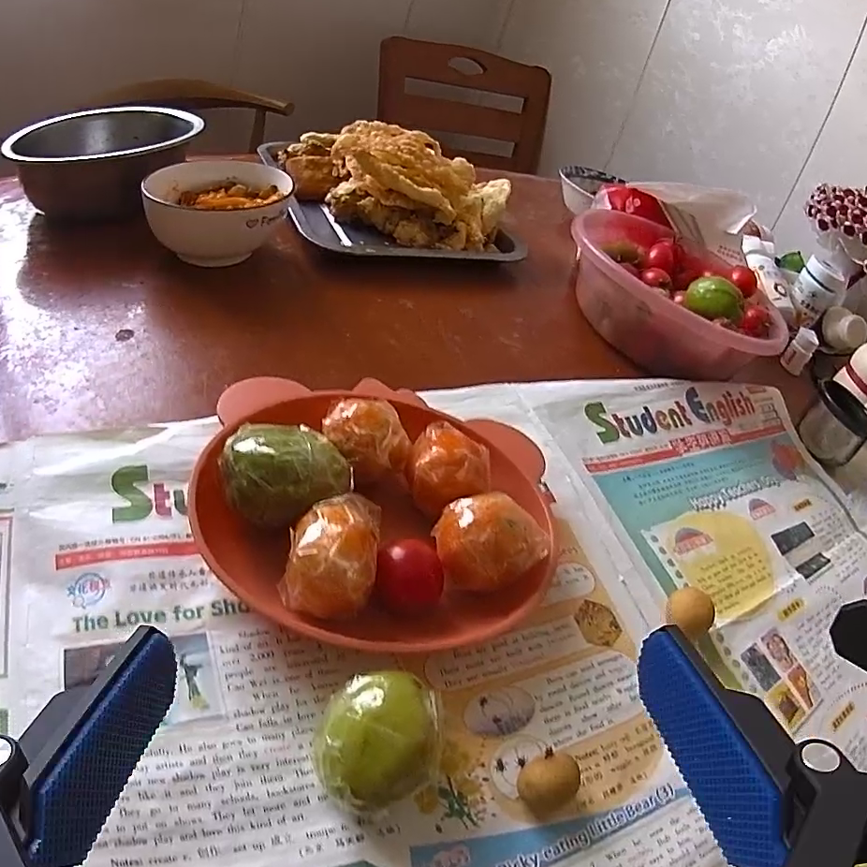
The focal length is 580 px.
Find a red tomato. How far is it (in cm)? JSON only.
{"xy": [410, 574], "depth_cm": 22.3}
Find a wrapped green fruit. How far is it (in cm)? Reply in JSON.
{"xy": [284, 476], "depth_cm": 22.2}
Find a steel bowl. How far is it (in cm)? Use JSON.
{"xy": [101, 157], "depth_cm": 34.3}
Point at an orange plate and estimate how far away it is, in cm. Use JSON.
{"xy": [246, 555], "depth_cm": 22.6}
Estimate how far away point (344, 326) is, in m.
0.373
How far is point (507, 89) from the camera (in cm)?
104.7
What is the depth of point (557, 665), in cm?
23.4
